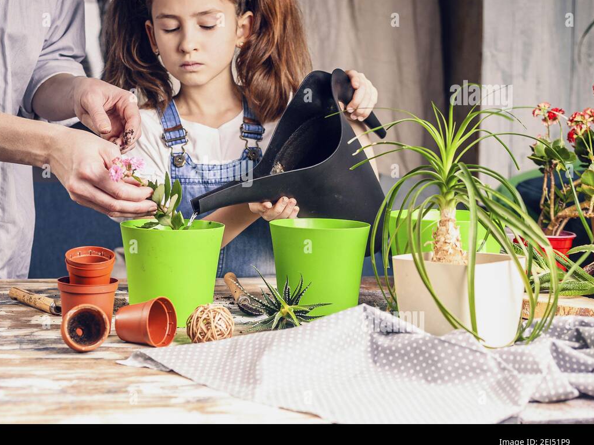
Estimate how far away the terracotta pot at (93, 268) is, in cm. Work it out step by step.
Edges: (65, 261), (115, 261)
Physical size across the line of sight ≈ 7.5 cm
Size in pixels = 115 - 65 = 50 px
Focal length ≈ 570 px
Distance = focal length · physical size / size in pixels = 570 · 7.5 / 50 = 85.5 cm
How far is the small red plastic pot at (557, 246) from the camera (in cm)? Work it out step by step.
Edges: (513, 241), (568, 257)
Physical size across the line of sight ≈ 11.4 cm
Size in pixels = √((568 - 513)² + (257 - 241)²) = 57 px
Distance = focal length · physical size / size in pixels = 570 · 11.4 / 57 = 114.0 cm
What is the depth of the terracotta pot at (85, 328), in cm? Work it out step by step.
Edges: (60, 328), (110, 328)
Physical size across the line of sight ≈ 6.9 cm
Size in pixels = 110 - 60 = 50 px
Distance = focal length · physical size / size in pixels = 570 · 6.9 / 50 = 78.7 cm
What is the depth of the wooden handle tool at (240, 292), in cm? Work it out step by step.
Edges: (225, 273), (260, 315)
Physical size across the line of sight ≈ 9.7 cm
Size in pixels = √((260 - 225)² + (315 - 273)²) = 55 px
Distance = focal length · physical size / size in pixels = 570 · 9.7 / 55 = 100.5 cm
